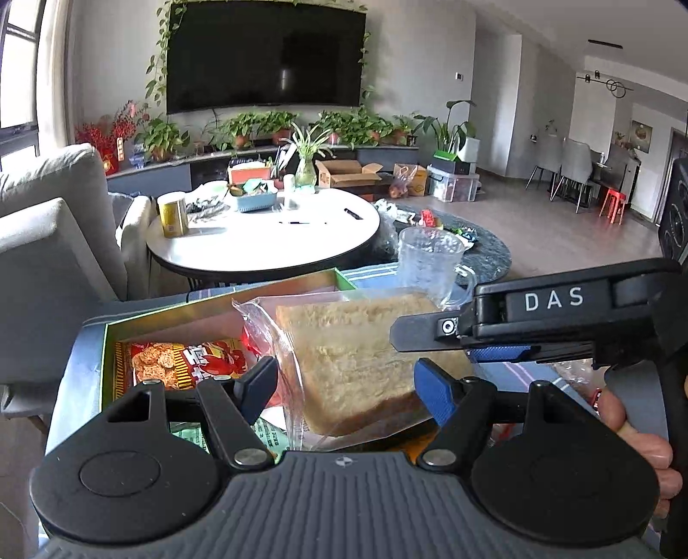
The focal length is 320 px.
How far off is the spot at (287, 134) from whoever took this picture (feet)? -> Estimated at 7.2 feet.
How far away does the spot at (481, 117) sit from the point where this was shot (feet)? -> Around 11.0 feet.
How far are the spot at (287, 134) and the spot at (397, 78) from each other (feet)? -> About 4.0 feet, straight-line.
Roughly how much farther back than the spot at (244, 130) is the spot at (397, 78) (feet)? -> Around 1.5 feet, I think.
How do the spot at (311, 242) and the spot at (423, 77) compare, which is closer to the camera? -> The spot at (311, 242), I think.
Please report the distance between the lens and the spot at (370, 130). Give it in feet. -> About 7.9 feet.
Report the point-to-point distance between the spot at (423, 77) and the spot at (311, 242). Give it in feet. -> 9.0 feet or so.
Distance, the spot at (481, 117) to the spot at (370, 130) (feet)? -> It's about 6.4 feet.
